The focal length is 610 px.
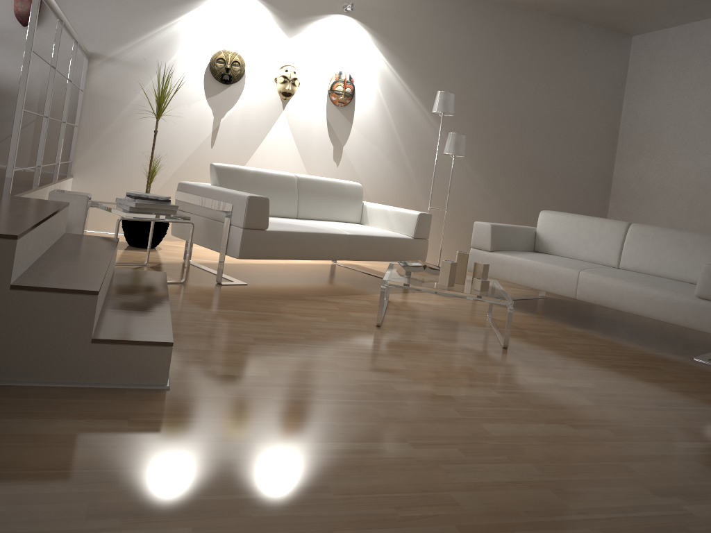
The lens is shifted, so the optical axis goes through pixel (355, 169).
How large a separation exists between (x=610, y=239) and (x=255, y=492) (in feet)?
12.3

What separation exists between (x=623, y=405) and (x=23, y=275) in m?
2.34

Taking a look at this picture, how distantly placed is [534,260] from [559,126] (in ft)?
8.98

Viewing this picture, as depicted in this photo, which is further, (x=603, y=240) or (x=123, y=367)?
(x=603, y=240)

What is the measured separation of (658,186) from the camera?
6.20m

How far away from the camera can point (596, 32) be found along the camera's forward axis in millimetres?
6695

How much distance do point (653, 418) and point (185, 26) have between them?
4554 millimetres

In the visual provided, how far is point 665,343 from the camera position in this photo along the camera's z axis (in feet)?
12.9

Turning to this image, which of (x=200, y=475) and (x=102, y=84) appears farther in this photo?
(x=102, y=84)

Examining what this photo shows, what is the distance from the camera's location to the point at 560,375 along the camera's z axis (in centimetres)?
283

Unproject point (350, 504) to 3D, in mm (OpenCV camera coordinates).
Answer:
(-12, 798, 1448)

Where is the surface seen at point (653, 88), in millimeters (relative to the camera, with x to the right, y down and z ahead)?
(3163, -857, 6449)

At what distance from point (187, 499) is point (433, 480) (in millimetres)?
648

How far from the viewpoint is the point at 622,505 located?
164cm

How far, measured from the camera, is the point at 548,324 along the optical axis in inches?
158

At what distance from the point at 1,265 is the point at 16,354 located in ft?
0.92

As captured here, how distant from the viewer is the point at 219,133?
17.9ft

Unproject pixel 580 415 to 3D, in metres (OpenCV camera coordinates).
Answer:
(0.86, 0.94, 2.32)

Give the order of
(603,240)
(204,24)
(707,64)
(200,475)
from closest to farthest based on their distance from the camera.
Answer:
(200,475) → (603,240) → (204,24) → (707,64)

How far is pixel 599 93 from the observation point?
22.1 feet

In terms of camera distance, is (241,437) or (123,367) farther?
(123,367)

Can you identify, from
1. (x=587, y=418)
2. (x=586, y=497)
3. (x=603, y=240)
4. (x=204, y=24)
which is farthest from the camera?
(x=204, y=24)

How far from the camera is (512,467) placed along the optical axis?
1.77 metres
